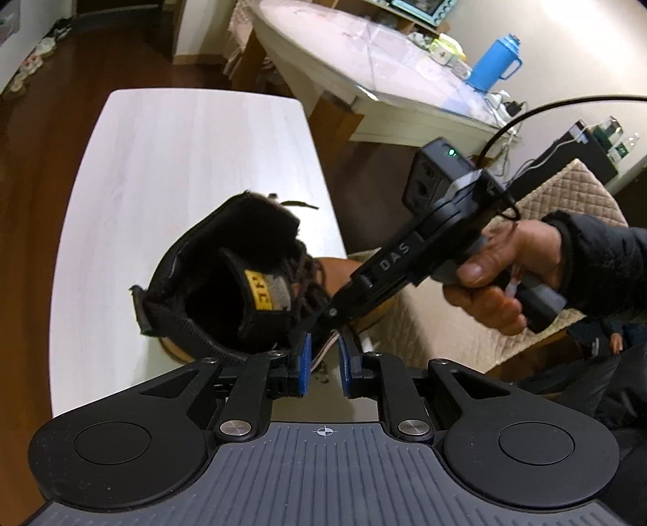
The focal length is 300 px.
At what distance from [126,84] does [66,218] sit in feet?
5.23

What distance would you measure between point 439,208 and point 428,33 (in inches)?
81.55

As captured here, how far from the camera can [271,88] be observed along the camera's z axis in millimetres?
1292

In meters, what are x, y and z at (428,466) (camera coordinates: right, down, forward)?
(0.020, 0.039, 0.047)

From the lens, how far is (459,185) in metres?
0.18

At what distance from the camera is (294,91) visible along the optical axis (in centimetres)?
69.3

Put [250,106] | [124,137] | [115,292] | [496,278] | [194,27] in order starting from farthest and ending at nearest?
[194,27]
[250,106]
[124,137]
[115,292]
[496,278]

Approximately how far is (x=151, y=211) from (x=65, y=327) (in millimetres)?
182

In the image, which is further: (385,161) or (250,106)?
(385,161)

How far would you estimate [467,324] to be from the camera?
778mm

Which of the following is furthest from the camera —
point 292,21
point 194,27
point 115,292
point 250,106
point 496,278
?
point 194,27

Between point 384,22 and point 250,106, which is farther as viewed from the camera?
point 384,22

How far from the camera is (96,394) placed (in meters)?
0.22

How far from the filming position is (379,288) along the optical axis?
0.581 feet

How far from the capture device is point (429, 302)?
0.76 metres

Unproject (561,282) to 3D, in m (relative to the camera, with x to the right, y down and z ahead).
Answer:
(0.181, 0.012, 0.178)

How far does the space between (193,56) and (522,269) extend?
6.897ft

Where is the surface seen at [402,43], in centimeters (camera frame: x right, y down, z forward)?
(31.9, -89.3, 94.9)

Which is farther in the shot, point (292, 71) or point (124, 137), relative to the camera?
point (292, 71)

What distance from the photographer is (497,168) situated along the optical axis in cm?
117.6

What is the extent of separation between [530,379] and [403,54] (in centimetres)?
151.0

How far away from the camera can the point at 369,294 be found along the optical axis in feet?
0.59

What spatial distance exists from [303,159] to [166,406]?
478 mm
